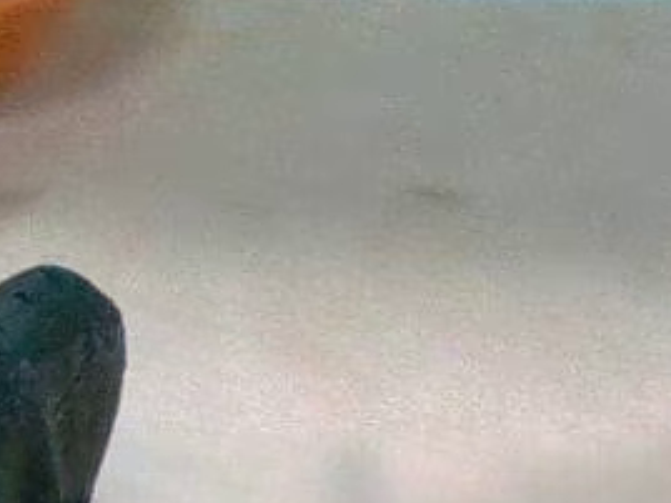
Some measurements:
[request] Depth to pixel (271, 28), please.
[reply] 43.7 cm
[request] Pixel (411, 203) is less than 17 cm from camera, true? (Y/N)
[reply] N
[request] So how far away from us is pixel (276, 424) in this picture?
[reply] 25.6 cm
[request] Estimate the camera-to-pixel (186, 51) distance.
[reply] 42.4 cm
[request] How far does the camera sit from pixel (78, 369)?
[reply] 8.9 cm
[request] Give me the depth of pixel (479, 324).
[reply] 28.2 cm
